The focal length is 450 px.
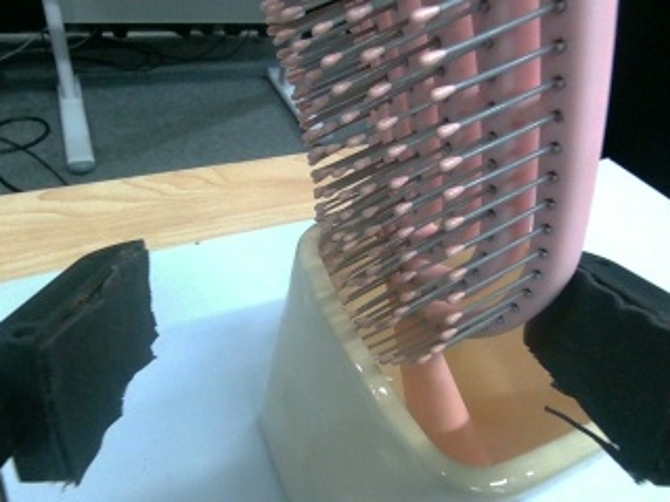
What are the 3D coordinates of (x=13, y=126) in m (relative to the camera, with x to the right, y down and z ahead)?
(-0.932, -0.362, 1.229)

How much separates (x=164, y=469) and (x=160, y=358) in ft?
0.17

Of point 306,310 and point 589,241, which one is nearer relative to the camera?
point 306,310

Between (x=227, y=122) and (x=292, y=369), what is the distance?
4.747 ft

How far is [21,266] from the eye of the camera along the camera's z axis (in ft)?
0.80

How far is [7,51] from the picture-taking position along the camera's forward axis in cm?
142.5

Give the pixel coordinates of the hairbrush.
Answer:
[455,166]

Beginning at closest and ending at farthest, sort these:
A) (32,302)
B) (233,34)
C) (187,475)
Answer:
(32,302), (187,475), (233,34)

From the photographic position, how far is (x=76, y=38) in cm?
158.3

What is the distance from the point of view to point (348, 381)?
0.10 meters

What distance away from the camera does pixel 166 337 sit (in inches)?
8.52

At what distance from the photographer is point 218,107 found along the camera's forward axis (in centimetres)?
151.3

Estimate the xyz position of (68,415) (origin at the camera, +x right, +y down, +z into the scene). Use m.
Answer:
(-0.038, 0.024, 0.062)

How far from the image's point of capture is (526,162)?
71mm

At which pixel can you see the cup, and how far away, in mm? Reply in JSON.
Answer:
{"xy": [346, 417], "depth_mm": 109}

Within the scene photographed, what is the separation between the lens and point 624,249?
1.161ft

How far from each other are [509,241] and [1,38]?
1930 mm

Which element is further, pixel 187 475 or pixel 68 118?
pixel 68 118

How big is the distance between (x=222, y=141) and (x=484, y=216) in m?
1.41
